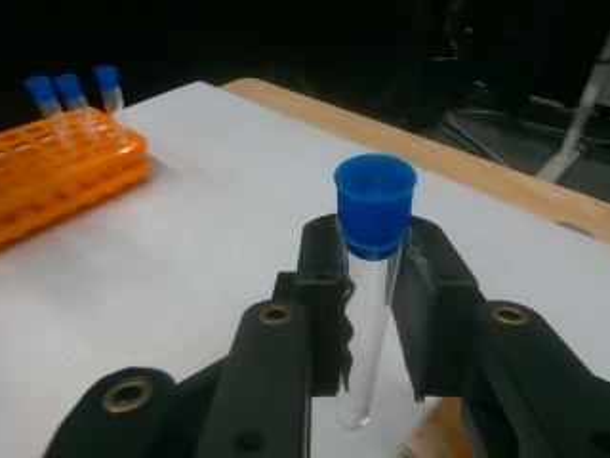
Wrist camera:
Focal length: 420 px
> Can you tell me whether the point at [487, 342] or the point at [378, 23] is closer to the camera?
point at [487, 342]
> What's the distance from my viewpoint to the point at [517, 184] (meters)?
0.45
> Measure how far the point at [487, 342] and the point at [378, 23] are from each other. (Unit: meters)
1.54
> Depth reading at the point at [12, 191] (meters)?
0.35
> From where this photo was taken, how far away is the point at [143, 81] (meters)?
1.27
> Depth to the point at [353, 41], please. (Unit: meters)
1.48
> what is distance of the point at [73, 58] to the camera
(Unit: meters)
1.09
> Say how far the point at [517, 184] is from the point at [12, 191]. (Unit: meters)
0.49
